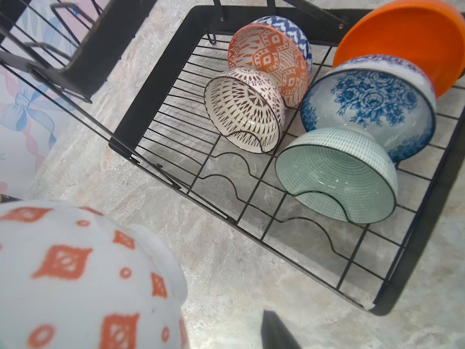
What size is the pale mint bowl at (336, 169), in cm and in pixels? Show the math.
Actual size: about 11.1 cm
Opposite edges: (277, 175), (396, 175)
Size in pixels = 396 - 277 = 119 px
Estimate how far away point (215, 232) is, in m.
0.326
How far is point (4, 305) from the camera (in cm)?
4.4
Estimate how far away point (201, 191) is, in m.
0.353
